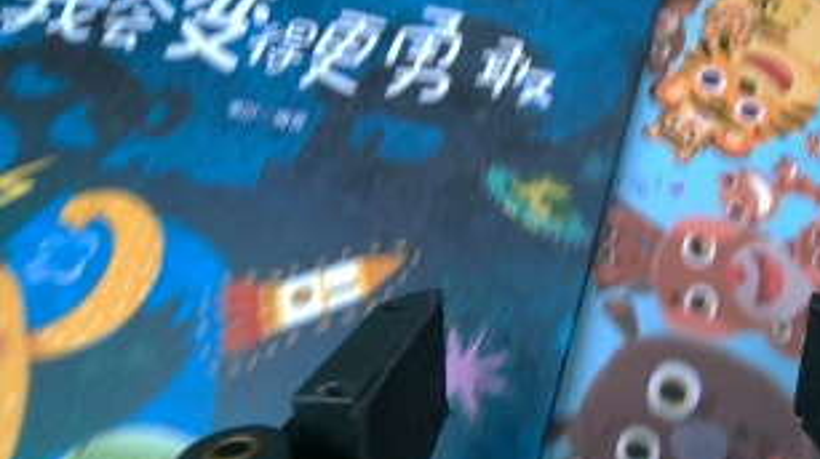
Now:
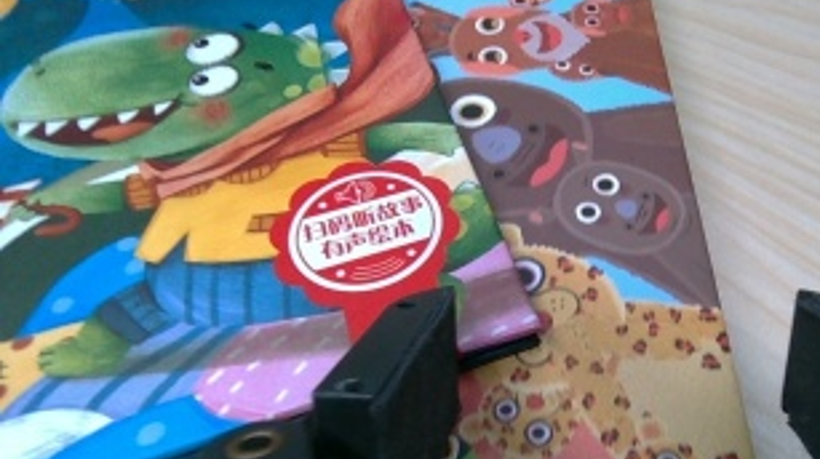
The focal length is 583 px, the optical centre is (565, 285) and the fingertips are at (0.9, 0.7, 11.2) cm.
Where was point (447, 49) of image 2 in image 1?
[648, 281]
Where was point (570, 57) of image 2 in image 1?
[792, 317]
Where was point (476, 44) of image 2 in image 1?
[683, 278]
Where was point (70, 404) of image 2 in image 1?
out of view
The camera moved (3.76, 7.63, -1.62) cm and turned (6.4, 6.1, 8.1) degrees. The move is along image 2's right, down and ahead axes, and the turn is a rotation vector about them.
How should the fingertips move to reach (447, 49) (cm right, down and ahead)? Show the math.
In image 1: (648, 281)
Lens distortion: small
Corrected for the turn = (648, 281) rotated by (-6.4, -6.1, -8.1) degrees = (589, 339)
Shift in y = 339 - 49 = 290 px
Pixels from centre = 339 - 285 = 54 px
Depth = (focal length * move down - pixels from centre * move ahead) / shift = (583 * 7.63 - 54 * (-1.62)) / 290 = (4448.29 - (-87.48)) / 290 = 4535.77 / 290 = 15.6 cm
Right of the camera = (x - centre x) * depth / focal length = (447 - 565) * 15.6 / 583 = -3.2 cm
Down from the camera = (y - centre y) * depth / focal length = (49 - 285) * 15.6 / 583 = -6.3 cm
Offset = (right, down, depth) - fingertips = (-3.2, -6.3, 15.6) - (0.9, 0.7, 11.2) = (-4.1, -7.0, 4.4) cm
Is that point where the fingertips would close? no
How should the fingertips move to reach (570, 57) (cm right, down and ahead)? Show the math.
In image 1: (792, 317)
Lens distortion: small
Corrected for the turn = (792, 317) rotated by (-6.4, -6.1, -8.1) degrees = (732, 353)
Shift in y = 353 - 57 = 296 px
Pixels from centre = 353 - 285 = 68 px
Depth = (focal length * move down - pixels from centre * move ahead) / shift = (583 * 7.63 - 68 * (-1.62)) / 296 = (4448.29 - (-110.16)) / 296 = 4558.45 / 296 = 15.4 cm
Right of the camera = (x - centre x) * depth / focal length = (570 - 565) * 15.4 / 583 = 0.1 cm
Down from the camera = (y - centre y) * depth / focal length = (57 - 285) * 15.4 / 583 = -6.0 cm
Offset = (right, down, depth) - fingertips = (0.1, -6.0, 15.4) - (0.9, 0.7, 11.2) = (-0.8, -6.7, 4.2) cm
Is that point where the fingertips would close? no
